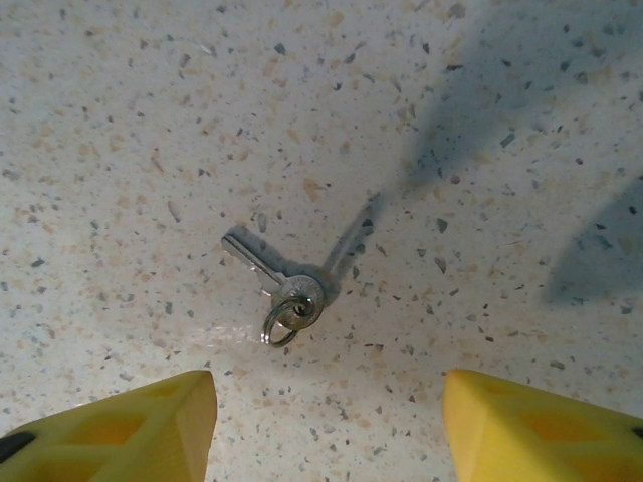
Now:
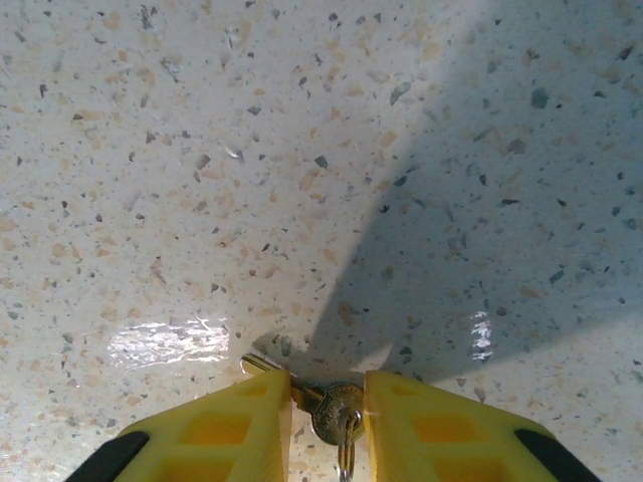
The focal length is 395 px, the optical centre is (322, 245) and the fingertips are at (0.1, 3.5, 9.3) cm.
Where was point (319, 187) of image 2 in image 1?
[280, 72]
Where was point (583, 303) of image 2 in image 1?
[537, 166]
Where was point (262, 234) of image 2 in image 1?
[236, 120]
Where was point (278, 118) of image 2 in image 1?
[242, 14]
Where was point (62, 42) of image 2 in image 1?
out of view
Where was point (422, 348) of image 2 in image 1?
[382, 220]
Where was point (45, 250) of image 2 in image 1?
[74, 150]
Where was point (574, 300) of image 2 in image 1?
[528, 164]
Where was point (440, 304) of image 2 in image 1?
[395, 175]
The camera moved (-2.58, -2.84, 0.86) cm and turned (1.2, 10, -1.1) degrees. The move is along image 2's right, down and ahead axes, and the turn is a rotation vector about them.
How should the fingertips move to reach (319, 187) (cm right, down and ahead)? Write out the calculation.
Match in image 1: (280, 72)
Lens distortion: small
Without the rotation = (280, 72) rotated by (-1.2, -10, 1.1) degrees = (212, 75)
Shift in y = 75 - 187 = -112 px
Pixels from centre = 75 - 245 = -170 px
Depth = (focal length * move down - pixels from centre * move ahead) / shift = (395 * (-2.84) - (-170) * 0.86) / (-112) = (-1121.8 - (-146.2)) / (-112) = -975.6 / (-112) = 8.7 cm
Right of the camera = (x - centre x) * depth / focal length = (319 - 322) * 8.7 / 395 = -0.1 cm
Down from the camera = (y - centre y) * depth / focal length = (187 - 245) * 8.7 / 395 = -1.3 cm
Offset = (right, down, depth) - fingertips = (-0.1, -1.3, 8.7) - (0.1, 3.5, 9.3) = (-0.2, -4.8, -0.6) cm
Between the fingers? no
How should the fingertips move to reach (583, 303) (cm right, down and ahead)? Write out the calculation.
Match in image 1: (537, 166)
Lens distortion: small
Without the rotation = (537, 166) rotated by (-1.2, -10, 1.1) degrees = (455, 183)
Shift in x = 455 - 583 = -128 px
Pixels from centre = 455 - 322 = 133 px
Depth = (focal length * move right - pixels from centre * move ahead) / shift = (395 * (-2.58) - 133 * 0.86) / (-128) = (-1019.1 - 114.38) / (-128) = -1133.48 / (-128) = 8.9 cm
Right of the camera = (x - centre x) * depth / focal length = (583 - 322) * 8.9 / 395 = 5.9 cm
Down from the camera = (y - centre y) * depth / focal length = (303 - 245) * 8.9 / 395 = 1.3 cm
Offset = (right, down, depth) - fingertips = (5.9, 1.3, 8.9) - (0.1, 3.5, 9.3) = (5.8, -2.2, -0.4) cm
Between the fingers? no
